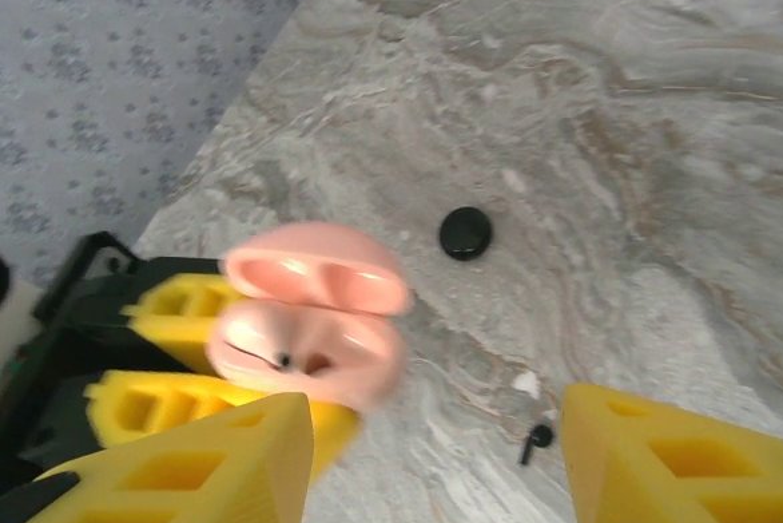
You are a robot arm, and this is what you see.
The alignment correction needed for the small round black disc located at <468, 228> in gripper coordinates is 3.1 cm right and 13.6 cm down.
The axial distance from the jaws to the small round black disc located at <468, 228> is 33.0 cm.
